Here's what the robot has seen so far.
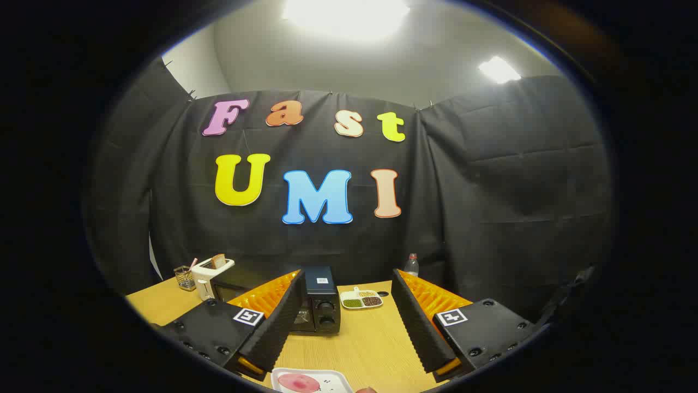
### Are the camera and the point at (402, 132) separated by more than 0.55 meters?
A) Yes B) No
A) Yes

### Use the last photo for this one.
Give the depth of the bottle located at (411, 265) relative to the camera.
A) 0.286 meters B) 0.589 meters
B) 0.589 meters

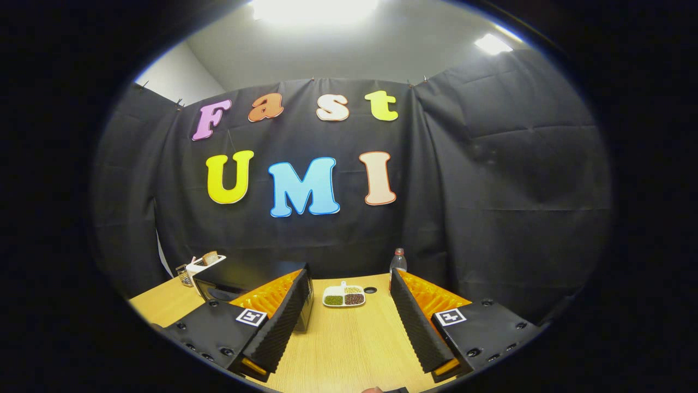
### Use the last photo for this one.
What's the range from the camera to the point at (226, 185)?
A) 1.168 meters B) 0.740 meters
B) 0.740 meters

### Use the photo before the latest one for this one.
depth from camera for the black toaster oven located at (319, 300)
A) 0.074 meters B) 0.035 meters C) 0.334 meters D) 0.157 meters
C) 0.334 meters

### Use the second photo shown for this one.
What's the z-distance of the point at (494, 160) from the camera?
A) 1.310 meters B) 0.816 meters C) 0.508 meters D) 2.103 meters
C) 0.508 meters

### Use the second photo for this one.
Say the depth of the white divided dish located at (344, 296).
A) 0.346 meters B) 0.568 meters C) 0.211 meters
B) 0.568 meters

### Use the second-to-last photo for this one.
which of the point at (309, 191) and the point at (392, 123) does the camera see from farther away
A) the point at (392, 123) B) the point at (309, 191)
A) the point at (392, 123)

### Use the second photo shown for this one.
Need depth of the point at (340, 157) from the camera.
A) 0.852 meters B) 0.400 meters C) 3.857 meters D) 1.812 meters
A) 0.852 meters

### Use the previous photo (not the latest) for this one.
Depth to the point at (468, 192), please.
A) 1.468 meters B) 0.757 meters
B) 0.757 meters

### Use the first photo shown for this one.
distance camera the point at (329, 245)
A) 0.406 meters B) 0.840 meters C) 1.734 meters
B) 0.840 meters

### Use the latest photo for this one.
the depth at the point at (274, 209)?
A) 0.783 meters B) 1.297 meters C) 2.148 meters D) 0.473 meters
A) 0.783 meters

